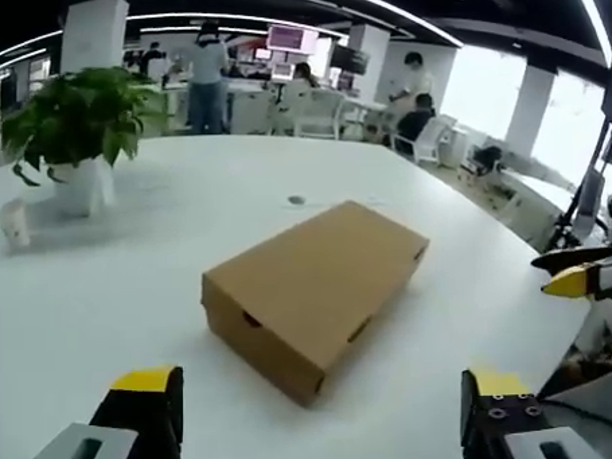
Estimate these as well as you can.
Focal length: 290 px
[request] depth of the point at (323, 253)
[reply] 34.1 centimeters
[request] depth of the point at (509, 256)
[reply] 62.5 centimeters
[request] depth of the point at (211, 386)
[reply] 25.7 centimeters
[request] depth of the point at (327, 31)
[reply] 594.5 centimeters
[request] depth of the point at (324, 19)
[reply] 570.7 centimeters
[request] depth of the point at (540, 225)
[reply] 205.3 centimeters
